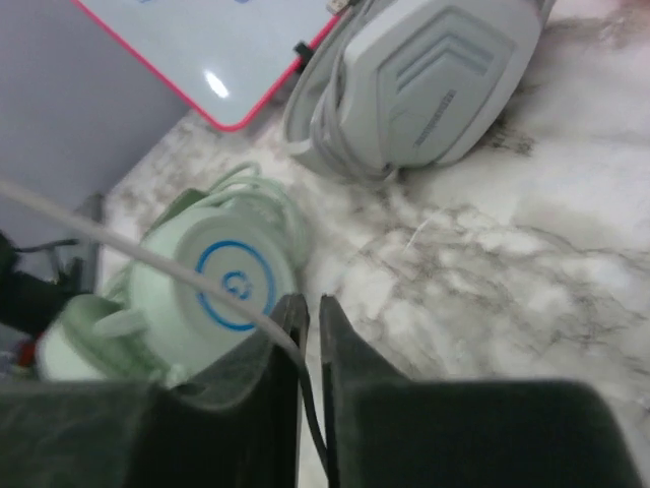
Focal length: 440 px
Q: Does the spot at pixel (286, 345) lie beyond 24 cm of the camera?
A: No
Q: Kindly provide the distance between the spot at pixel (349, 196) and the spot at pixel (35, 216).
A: Approx. 66.5 cm
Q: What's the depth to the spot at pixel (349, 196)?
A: Approx. 32.3 cm
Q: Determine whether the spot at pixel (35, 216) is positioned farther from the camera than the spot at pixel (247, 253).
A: Yes
